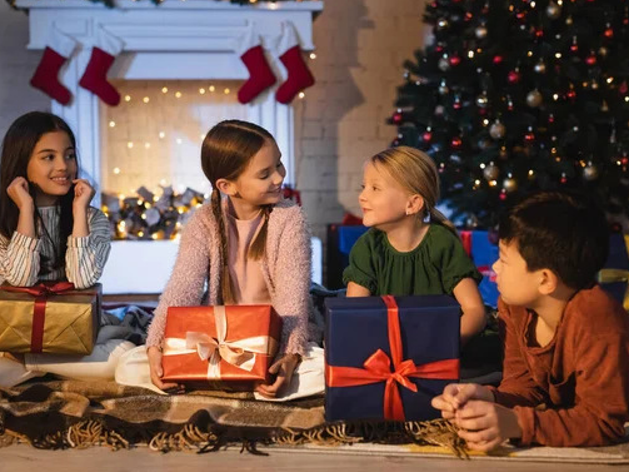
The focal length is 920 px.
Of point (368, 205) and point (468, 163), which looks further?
point (468, 163)

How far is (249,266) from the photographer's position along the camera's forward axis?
8.86 ft

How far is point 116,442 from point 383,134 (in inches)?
139

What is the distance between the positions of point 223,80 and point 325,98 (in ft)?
1.99

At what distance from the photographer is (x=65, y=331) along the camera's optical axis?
2559mm

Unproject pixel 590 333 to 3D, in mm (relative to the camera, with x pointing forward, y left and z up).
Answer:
(2052, -623, -220)

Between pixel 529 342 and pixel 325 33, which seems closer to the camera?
pixel 529 342

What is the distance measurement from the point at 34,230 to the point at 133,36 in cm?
235

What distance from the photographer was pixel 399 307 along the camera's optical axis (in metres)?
2.14

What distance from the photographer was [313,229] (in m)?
5.40

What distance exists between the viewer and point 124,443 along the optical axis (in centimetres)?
216

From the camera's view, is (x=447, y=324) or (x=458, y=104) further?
(x=458, y=104)

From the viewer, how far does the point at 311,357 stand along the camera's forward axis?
2493mm

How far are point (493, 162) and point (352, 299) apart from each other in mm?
2167

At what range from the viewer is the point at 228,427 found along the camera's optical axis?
7.28 feet

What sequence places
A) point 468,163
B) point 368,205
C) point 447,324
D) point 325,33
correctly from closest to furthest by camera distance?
1. point 447,324
2. point 368,205
3. point 468,163
4. point 325,33

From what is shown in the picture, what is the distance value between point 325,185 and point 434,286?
9.50 feet

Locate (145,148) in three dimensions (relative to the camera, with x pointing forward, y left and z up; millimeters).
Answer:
(5373, 986, 512)

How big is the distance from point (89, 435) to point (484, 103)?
2566 mm

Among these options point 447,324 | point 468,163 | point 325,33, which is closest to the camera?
point 447,324

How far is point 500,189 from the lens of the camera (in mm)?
4191

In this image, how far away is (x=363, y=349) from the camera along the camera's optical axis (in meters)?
2.15

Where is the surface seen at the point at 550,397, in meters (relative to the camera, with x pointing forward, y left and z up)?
(2.24, -0.58, -0.40)
